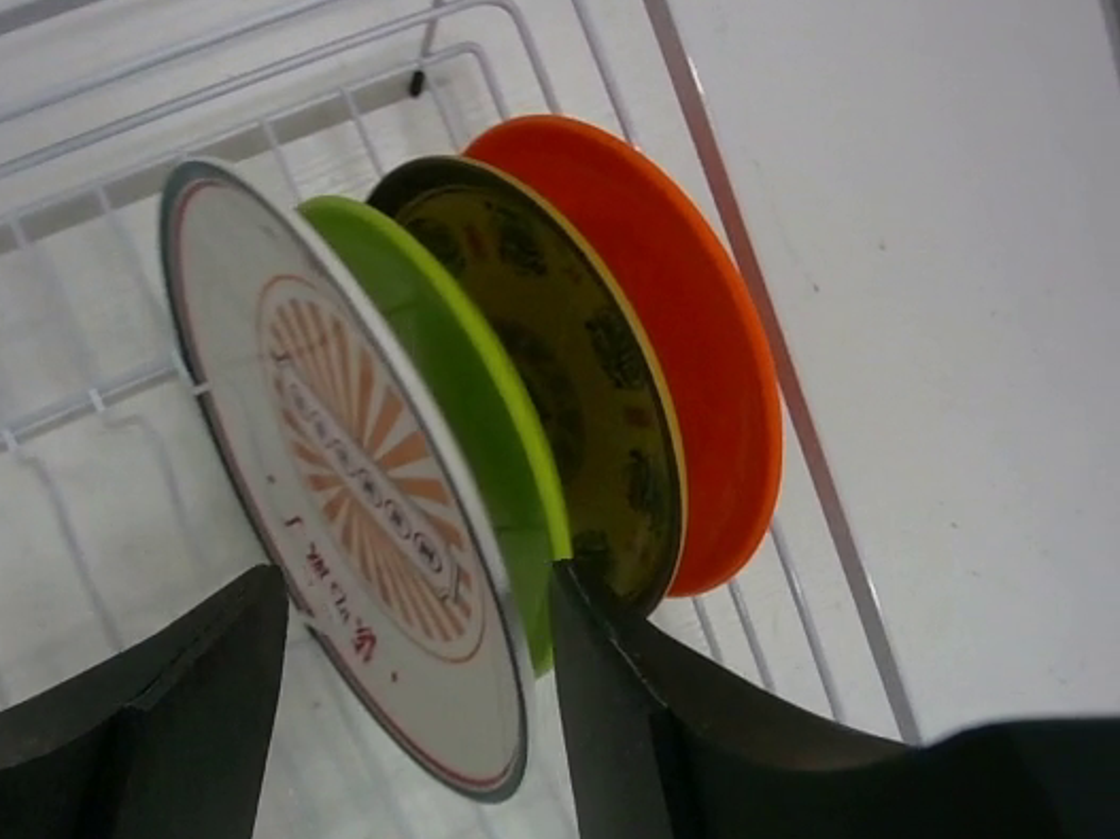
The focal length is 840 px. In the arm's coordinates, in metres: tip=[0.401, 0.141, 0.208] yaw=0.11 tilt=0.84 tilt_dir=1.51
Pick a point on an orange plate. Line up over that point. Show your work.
Orange plate: pixel (662, 251)
Where the gripper would land: (375, 531)
Gap right in the picture ≈ 0.066 m
Gap up in the picture ≈ 0.068 m
Picture right, in the arm's axes = (cos(yaw), sin(yaw)) = (cos(0.11), sin(0.11)) = (0.994, 0.110)
Picture up, in the arm's axes = (-sin(yaw), cos(yaw)) = (-0.110, 0.994)
Move = gap right · picture right + gap up · picture up = 0.066 · (0.994, 0.110) + 0.068 · (-0.110, 0.994) = (0.058, 0.075) m
New position = tip + move = (0.401, 0.141) + (0.058, 0.075) = (0.459, 0.216) m
Distance to move = √(0.058² + 0.075²) = 0.095 m
Lined up already (within 0.02 m)? 0.095 ≥ 0.02, so no
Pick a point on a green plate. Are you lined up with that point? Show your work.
Green plate: pixel (468, 370)
Where the gripper would land: (375, 531)
Gap right in the picture ≈ 0.018 m
Gap up in the picture ≈ 0.040 m
Picture right, in the arm's axes = (cos(yaw), sin(yaw)) = (cos(0.11), sin(0.11)) = (0.994, 0.110)
Picture up, in the arm's axes = (-sin(yaw), cos(yaw)) = (-0.110, 0.994)
Move = gap right · picture right + gap up · picture up = 0.018 · (0.994, 0.110) + 0.040 · (-0.110, 0.994) = (0.013, 0.042) m
New position = tip + move = (0.401, 0.141) + (0.013, 0.042) = (0.414, 0.183) m
Distance to move = √(0.013² + 0.042²) = 0.044 m
Lined up (within 0.02 m)? 0.044 ≥ 0.02, so no
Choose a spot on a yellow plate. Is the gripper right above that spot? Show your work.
Yellow plate: pixel (542, 289)
Where the gripper would land: (375, 531)
Gap right in the picture ≈ 0.045 m
Gap up in the picture ≈ 0.063 m
Picture right, in the arm's axes = (cos(yaw), sin(yaw)) = (cos(0.11), sin(0.11)) = (0.994, 0.110)
Picture up, in the arm's axes = (-sin(yaw), cos(yaw)) = (-0.110, 0.994)
Move = gap right · picture right + gap up · picture up = 0.045 · (0.994, 0.110) + 0.063 · (-0.110, 0.994) = (0.038, 0.068) m
New position = tip + move = (0.401, 0.141) + (0.038, 0.068) = (0.439, 0.209) m
Distance to move = √(0.038² + 0.068²) = 0.078 m
Lined up (within 0.02 m)? 0.078 ≥ 0.02, so no
